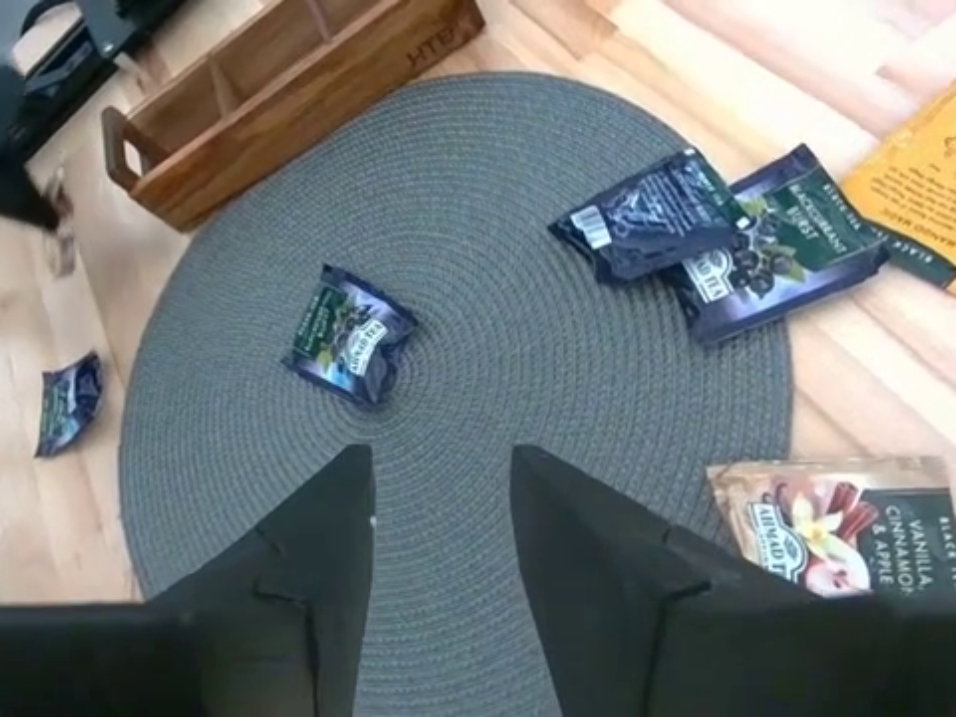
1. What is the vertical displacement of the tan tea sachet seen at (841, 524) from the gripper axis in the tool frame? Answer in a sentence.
Seen from the wrist camera, the tan tea sachet seen at (841, 524) sits off the gripper axis vertically, at 80 millimetres down.
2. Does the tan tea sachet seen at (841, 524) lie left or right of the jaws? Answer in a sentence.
To grasp the tan tea sachet seen at (841, 524), the jaws have to slide right.
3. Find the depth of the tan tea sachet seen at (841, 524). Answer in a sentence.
In this image, the depth of the tan tea sachet seen at (841, 524) is roughly 229 millimetres.
